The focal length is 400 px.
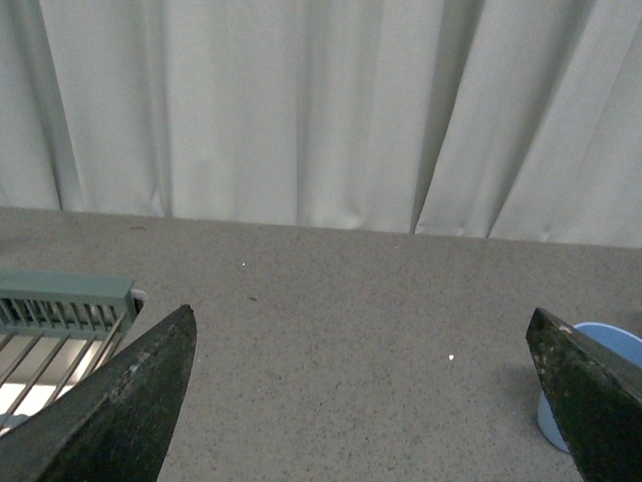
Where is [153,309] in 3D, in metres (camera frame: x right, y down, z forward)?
(-0.203, 0.076, 0.486)

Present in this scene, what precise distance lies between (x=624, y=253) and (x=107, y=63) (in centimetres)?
83.5

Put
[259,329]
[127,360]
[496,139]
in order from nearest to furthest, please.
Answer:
1. [127,360]
2. [259,329]
3. [496,139]

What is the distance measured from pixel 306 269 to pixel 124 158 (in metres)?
0.328

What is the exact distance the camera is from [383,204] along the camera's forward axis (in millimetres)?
628

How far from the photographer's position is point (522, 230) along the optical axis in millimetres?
650

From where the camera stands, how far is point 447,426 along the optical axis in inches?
14.94

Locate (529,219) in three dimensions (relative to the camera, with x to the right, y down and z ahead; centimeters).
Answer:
(33.2, -4.4, 63.5)

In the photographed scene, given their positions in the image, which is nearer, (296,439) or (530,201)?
(296,439)

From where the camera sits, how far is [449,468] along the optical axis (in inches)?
13.64

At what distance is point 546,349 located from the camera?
0.091 meters

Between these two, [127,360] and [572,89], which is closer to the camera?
[127,360]

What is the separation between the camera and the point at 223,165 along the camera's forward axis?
1.986ft

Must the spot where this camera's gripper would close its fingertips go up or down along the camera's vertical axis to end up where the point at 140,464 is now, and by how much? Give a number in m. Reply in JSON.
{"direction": "down", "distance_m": 0.023}

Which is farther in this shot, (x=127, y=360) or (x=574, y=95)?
(x=574, y=95)

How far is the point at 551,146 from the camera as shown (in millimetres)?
555

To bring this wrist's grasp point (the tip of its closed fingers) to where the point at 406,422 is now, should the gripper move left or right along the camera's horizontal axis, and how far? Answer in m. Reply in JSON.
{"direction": "right", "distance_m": 0.072}

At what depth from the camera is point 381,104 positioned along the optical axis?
53.8 centimetres

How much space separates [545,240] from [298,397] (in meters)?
0.508

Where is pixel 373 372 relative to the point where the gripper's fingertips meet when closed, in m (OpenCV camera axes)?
(0.046, 0.114, 0.324)

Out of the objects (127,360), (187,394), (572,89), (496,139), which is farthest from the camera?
(496,139)

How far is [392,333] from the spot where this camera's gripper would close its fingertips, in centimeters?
38.9

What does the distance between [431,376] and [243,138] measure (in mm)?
403

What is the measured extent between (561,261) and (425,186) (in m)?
0.244

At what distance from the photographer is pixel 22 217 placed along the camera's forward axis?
2.069ft

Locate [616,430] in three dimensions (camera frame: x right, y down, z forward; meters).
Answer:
(0.054, 0.033, 0.073)
